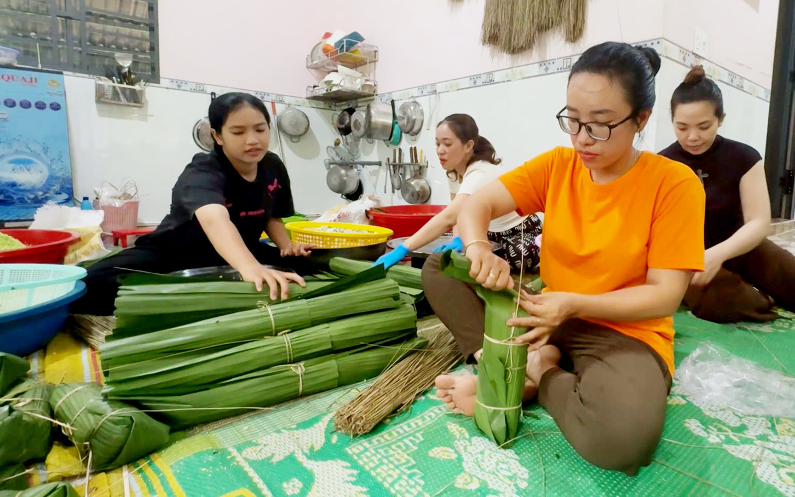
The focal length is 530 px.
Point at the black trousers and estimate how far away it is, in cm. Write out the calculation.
Location: (163, 263)
Edges: (84, 280), (306, 258)
Apparent size = sqrt((306 - 84)^2 + (280 - 258)^2) = 223 px
Actual size ≈ 65.8 cm
Depth = focal length * actual size / apparent size = 530 * 65.8 / 223 = 156.4 cm
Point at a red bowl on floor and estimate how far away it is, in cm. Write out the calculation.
Location: (404, 218)
Edges: (372, 221), (444, 209)
Apparent size = sqrt((444 - 372)^2 + (221 - 209)^2) = 73 px
Actual size ≈ 32.5 cm
Depth = focal length * actual size / apparent size = 530 * 32.5 / 73 = 236.0 cm
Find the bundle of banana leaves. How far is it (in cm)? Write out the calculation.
Location: (257, 355)
Edges: (106, 389), (414, 320)
Apparent size = sqrt((414 - 106)^2 + (389 - 320)^2) = 316 px
Actual size ≈ 63.4 cm
Depth = focal length * actual size / apparent size = 530 * 63.4 / 316 = 106.3 cm
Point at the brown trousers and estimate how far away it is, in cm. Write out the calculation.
Location: (584, 379)
Edges: (422, 274), (660, 434)
Apparent size = sqrt((660 - 422)^2 + (434 - 274)^2) = 287 px
Actual size ≈ 52.6 cm
Depth = focal length * actual size / apparent size = 530 * 52.6 / 287 = 97.1 cm
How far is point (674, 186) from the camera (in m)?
0.999
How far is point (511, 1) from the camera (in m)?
2.290
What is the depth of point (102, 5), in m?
2.556
